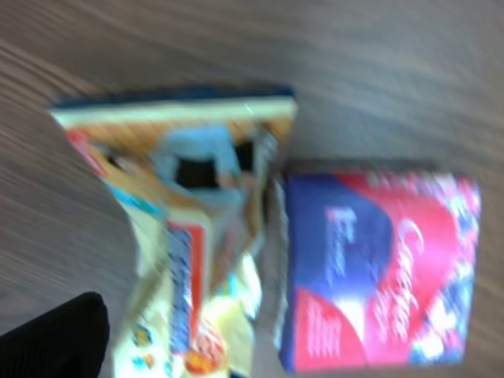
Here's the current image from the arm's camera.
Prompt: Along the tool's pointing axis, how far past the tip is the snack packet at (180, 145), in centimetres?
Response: 13.0

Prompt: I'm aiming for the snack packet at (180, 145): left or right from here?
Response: left

